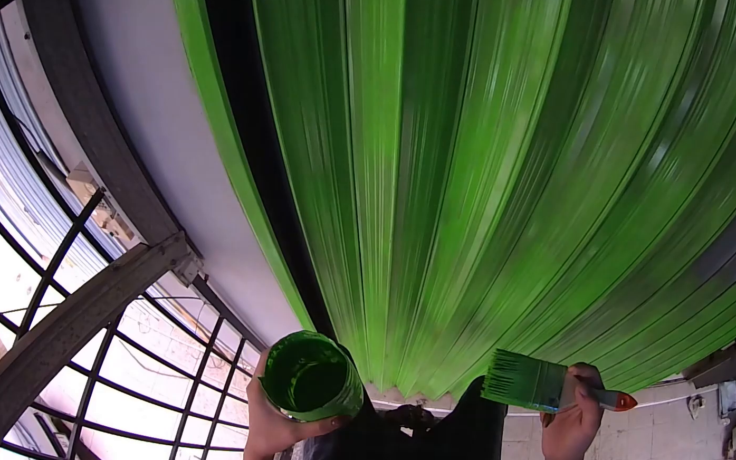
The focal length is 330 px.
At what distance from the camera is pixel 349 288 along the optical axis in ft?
2.75

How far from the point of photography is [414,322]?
0.97 metres

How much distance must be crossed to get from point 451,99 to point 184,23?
33.9 centimetres

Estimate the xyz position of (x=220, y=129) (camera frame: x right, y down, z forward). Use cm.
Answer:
(-18.9, -12.5, 36.9)

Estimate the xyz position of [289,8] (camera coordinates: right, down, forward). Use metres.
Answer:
(-0.092, -0.249, 0.297)

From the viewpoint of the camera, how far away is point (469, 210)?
0.51 m

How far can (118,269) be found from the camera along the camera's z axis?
460 millimetres

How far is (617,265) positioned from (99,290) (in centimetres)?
98.5

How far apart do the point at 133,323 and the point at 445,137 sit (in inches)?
102.87

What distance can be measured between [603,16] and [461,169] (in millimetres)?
309

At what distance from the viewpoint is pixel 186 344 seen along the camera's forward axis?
1.97 meters

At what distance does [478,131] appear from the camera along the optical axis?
1.336ft

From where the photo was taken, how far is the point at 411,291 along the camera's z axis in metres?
0.80

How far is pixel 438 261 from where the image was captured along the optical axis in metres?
0.69

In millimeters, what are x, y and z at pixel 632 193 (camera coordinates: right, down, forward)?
(456, -58, 422)

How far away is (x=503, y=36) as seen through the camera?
0.29 metres

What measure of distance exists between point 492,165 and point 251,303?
71.7 centimetres

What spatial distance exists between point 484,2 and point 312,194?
39.1 centimetres
